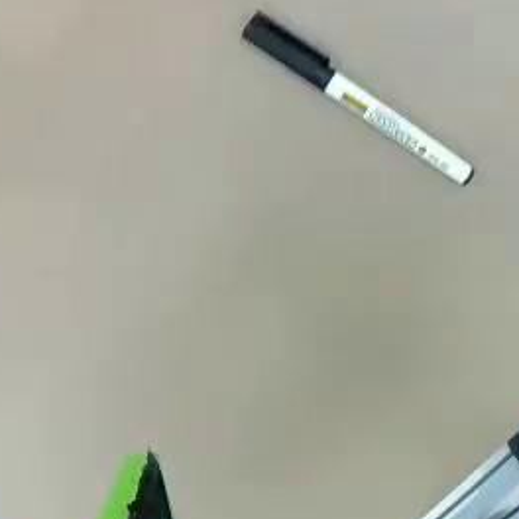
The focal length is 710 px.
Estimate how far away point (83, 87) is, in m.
0.360
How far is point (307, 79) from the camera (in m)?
0.354
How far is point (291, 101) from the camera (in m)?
0.362
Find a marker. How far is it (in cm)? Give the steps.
Position in the image: (356, 97)
Opposite edges: (248, 22), (472, 175)
Apparent span = sqrt((472 - 248)^2 + (175 - 22)^2) = 271 px
True span: about 14.1 cm
Depth = focal length * true span / apparent span = 710 * 14.1 / 271 = 36.9 cm
